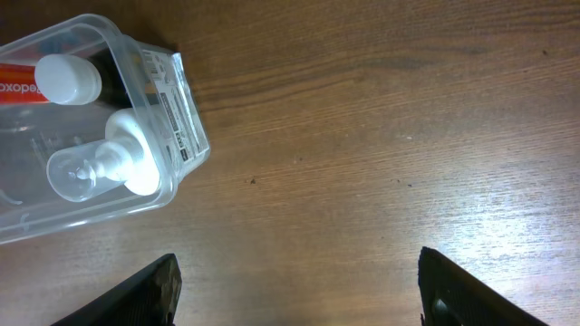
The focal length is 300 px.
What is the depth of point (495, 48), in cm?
23.7
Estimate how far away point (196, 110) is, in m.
0.281
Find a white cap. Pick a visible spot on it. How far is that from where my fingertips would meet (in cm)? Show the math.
Where the fingertips would meet: at (286, 269), depth ≈ 9.5 cm
White cap: at (67, 77), depth ≈ 17.6 cm
Ahead = object depth − fingertip depth = 17.6 − 9.5 = 8.1 cm
Right of the fingertips ≈ -13.3 cm
Down from the fingertips ≈ -8.6 cm
Distance = √(ahead² + right² + down²) = √(8.1² + (-13.3)² + (-8.6)²) = 17.8 cm
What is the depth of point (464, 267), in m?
0.291
